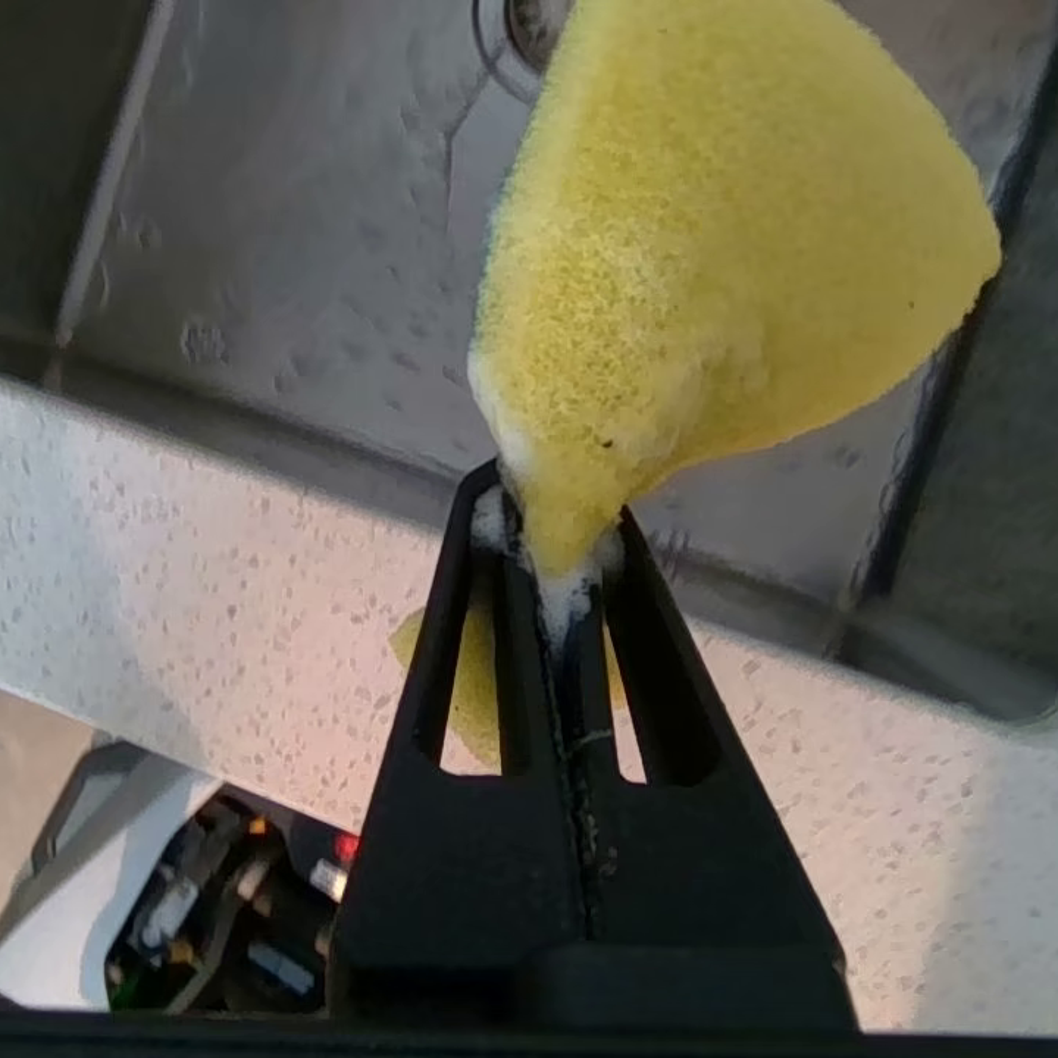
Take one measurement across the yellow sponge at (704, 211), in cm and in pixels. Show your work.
Physical span ≈ 5.4 cm
Opposite edges: (476, 342), (917, 90)
Span in the image = √((917 - 476)² + (342 - 90)²) = 508 px
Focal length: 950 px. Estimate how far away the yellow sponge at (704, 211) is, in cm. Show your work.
Depth = focal length × physical span / span in the image = 950 × 5.4 / 508 = 10.1 cm
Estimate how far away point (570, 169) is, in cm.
9.5
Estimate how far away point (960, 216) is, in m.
0.102
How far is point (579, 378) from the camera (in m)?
0.097
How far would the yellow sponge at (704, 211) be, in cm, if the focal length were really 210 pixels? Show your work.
Depth = focal length × physical span / span in the image = 210 × 5.4 / 508 = 2.2 cm
